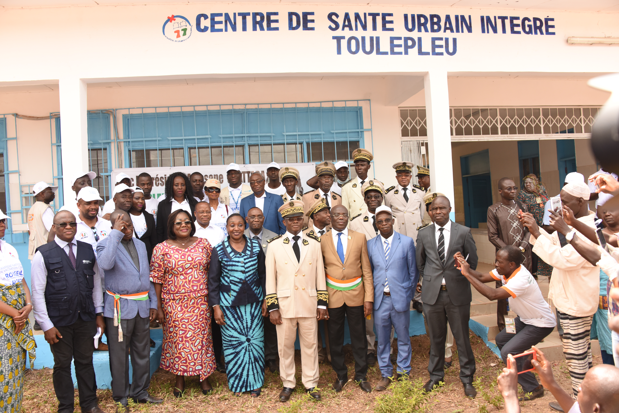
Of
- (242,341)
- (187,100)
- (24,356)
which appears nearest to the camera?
(24,356)

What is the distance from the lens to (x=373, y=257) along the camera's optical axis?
423cm

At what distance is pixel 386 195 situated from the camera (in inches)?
219

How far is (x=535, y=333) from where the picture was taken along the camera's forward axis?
144 inches

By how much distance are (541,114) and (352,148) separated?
359 centimetres

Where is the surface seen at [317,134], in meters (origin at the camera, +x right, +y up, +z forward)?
(0.13, 1.20, 7.15)

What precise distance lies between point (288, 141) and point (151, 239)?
3098 millimetres

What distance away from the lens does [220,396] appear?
4129mm

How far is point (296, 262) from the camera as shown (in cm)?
404

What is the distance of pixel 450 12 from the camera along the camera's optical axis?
589cm

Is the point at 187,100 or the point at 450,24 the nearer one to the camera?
the point at 450,24

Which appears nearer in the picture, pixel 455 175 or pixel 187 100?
pixel 187 100

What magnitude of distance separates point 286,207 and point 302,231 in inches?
11.8

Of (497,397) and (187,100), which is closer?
(497,397)

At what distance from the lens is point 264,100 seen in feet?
23.5

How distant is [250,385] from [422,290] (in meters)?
1.89

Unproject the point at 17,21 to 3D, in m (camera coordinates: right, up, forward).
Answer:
(-3.68, 2.32, 5.39)

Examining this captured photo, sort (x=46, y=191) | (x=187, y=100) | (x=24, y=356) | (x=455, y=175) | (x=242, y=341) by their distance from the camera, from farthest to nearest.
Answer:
(x=455, y=175) > (x=187, y=100) > (x=46, y=191) > (x=242, y=341) > (x=24, y=356)

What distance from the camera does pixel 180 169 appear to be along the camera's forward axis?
6836 mm

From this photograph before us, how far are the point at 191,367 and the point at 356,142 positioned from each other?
454 centimetres

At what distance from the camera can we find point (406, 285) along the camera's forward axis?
4.16m

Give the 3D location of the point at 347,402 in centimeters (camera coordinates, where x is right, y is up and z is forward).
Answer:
(35, -180, 392)

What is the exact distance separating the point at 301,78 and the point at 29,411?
221 inches
